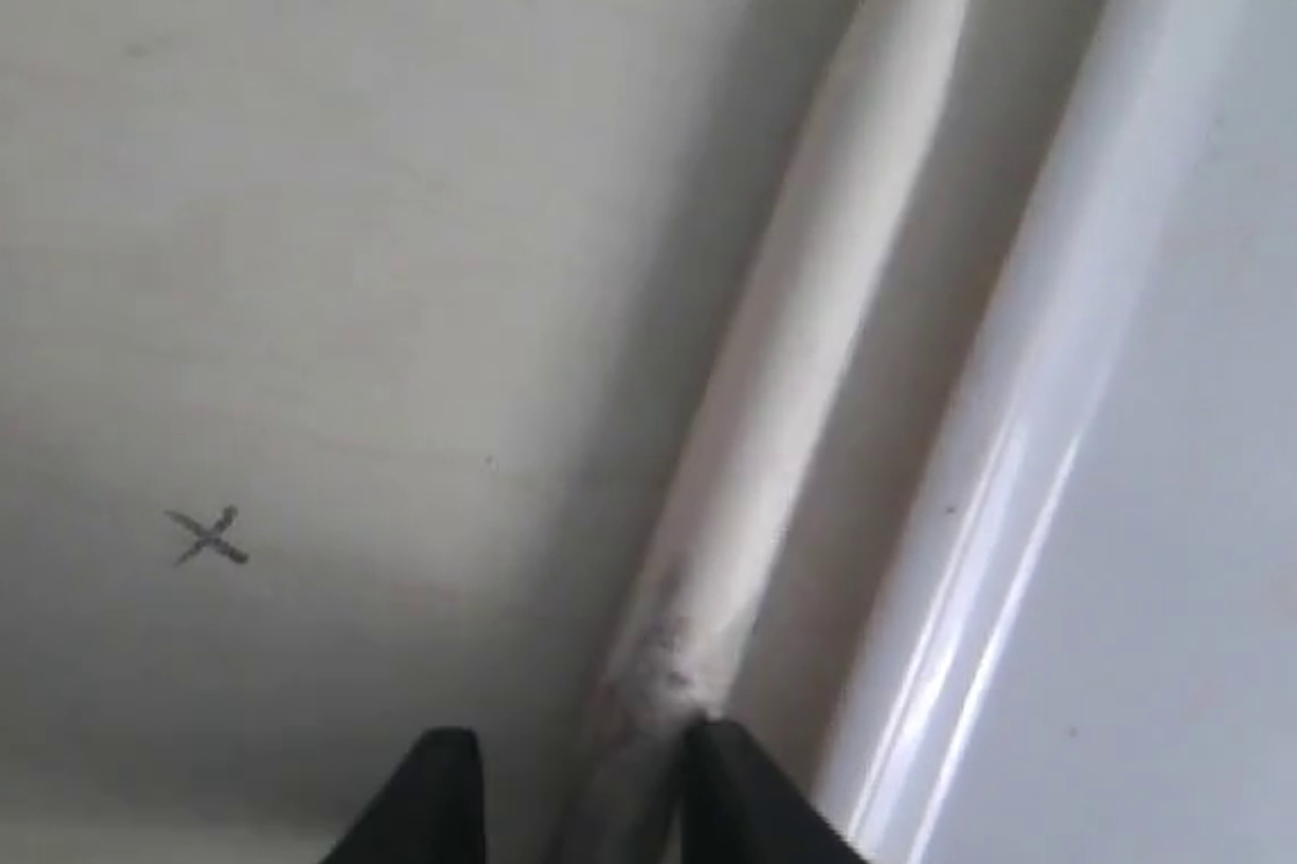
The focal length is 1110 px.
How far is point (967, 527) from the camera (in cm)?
13.4
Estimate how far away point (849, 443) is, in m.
0.141
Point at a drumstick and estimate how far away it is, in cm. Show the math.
Position in the image: (871, 125)
Endpoints: (660, 520), (775, 562)
Size in the image = sqrt((775 - 660)**2 + (562 - 520)**2) = 122 px
True size ~ 1.4 cm
Distance = focal length * true size / size in the image = 1110 * 1.4 / 122 = 12.7 cm
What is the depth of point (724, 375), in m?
0.133
